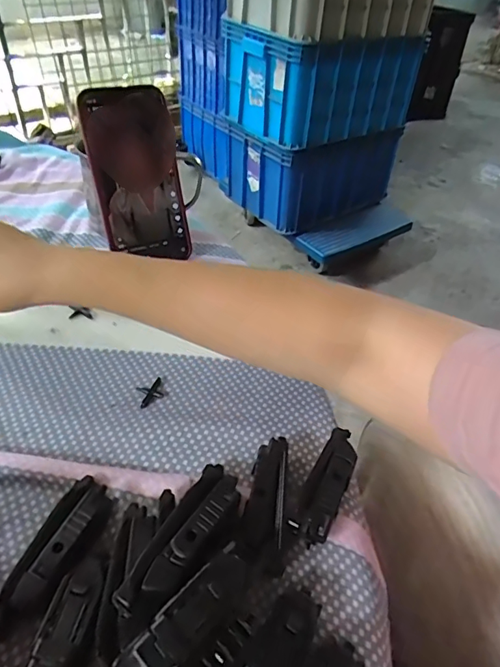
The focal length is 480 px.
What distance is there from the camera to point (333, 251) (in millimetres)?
1760

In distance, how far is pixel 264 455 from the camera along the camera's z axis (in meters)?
0.299

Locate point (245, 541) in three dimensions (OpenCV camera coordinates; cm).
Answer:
(-0.2, 11.2, 26.9)

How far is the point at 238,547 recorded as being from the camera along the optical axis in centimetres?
26.7

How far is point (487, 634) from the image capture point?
0.383 meters

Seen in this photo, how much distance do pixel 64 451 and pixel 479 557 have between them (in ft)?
1.051

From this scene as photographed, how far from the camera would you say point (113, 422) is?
0.335 m

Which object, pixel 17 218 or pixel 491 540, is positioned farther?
pixel 17 218

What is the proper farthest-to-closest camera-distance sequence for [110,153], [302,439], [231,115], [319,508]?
1. [231,115]
2. [110,153]
3. [302,439]
4. [319,508]

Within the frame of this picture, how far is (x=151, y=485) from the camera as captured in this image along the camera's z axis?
29.9 cm

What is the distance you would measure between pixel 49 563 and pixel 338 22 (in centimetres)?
164.4

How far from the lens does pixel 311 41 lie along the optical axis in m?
1.373

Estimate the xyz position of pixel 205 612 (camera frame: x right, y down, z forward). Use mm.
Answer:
(-19, 123, 223)

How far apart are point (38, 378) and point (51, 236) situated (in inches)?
7.85

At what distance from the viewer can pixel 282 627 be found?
0.234 m

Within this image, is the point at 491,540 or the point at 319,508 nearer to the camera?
the point at 319,508

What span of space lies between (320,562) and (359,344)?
127mm

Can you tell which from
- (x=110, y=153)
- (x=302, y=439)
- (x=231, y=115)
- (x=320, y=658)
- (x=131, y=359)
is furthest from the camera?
(x=231, y=115)

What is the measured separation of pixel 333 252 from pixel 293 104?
0.526m

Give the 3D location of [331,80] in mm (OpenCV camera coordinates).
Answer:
(254, -789, 1454)

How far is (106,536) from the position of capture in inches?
11.11

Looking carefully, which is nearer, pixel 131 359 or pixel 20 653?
pixel 20 653

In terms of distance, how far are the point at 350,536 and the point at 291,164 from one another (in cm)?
146.9
